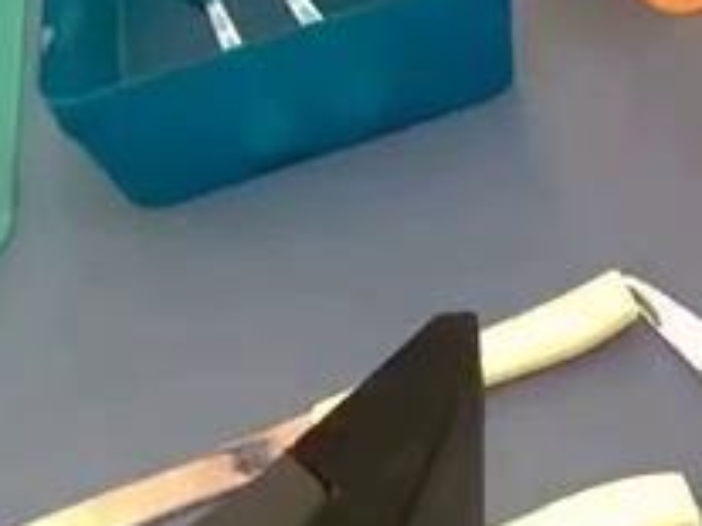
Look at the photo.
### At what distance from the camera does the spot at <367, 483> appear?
7.2 cm.

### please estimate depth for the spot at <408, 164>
44.0 cm.

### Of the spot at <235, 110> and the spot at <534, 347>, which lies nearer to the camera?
The spot at <534, 347>.

